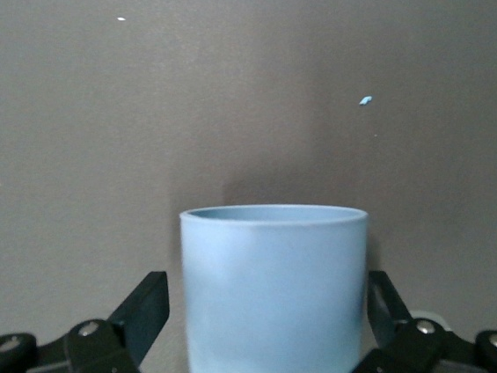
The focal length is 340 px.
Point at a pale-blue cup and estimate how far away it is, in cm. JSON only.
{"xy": [274, 272], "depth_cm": 11.3}
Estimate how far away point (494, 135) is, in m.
0.192
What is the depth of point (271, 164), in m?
0.189
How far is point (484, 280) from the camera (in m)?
0.181
